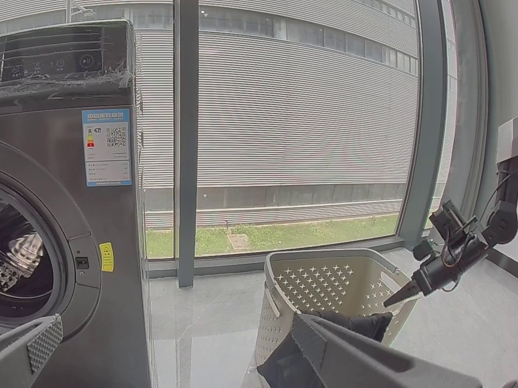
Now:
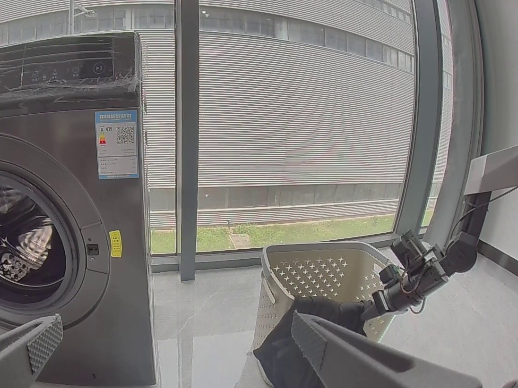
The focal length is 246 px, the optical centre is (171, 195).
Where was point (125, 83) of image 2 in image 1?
[116, 77]
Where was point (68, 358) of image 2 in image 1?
[60, 373]
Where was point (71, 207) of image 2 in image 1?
[58, 218]
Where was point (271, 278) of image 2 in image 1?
[275, 289]
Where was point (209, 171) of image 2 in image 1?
[207, 171]
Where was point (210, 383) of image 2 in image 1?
out of view
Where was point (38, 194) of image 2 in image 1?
[22, 203]
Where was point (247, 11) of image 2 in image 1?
[248, 6]
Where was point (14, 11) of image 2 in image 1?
[6, 6]
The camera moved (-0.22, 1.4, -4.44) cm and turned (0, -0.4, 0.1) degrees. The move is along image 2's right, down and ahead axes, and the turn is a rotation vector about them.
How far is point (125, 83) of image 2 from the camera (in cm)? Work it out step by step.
Same point in image 1: (116, 77)
Lens distortion: too large to triangulate
Depth by eye ≈ 34.8 cm
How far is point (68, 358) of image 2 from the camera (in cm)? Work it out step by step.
Same point in image 1: (60, 373)
Lens distortion: too large to triangulate
Depth by eye ≈ 52.3 cm
